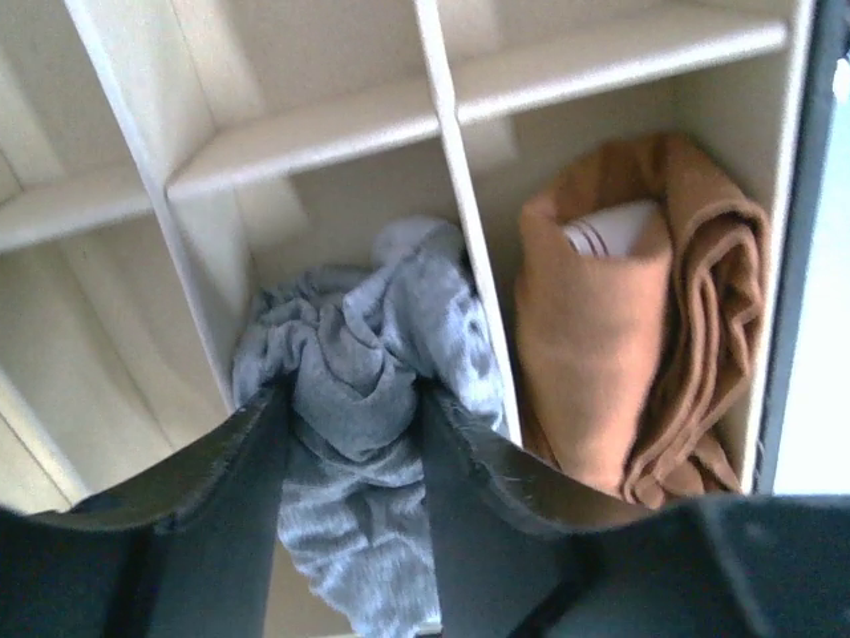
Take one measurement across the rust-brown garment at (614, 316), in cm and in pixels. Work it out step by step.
Real span ≈ 5.0 cm
Endpoints: (517, 310), (758, 327)
Span in pixels = √((758 − 517)² + (327 − 310)²) = 242 px
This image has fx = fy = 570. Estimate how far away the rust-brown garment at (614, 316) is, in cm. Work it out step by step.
Depth = focal length × real span / span in pixels = 570 × 5.0 / 242 = 11.8 cm
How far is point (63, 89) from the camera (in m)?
0.144
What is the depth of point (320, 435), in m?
0.131
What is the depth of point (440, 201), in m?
0.156
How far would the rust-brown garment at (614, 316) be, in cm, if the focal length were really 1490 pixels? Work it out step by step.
Depth = focal length × real span / span in pixels = 1490 × 5.0 / 242 = 30.8 cm
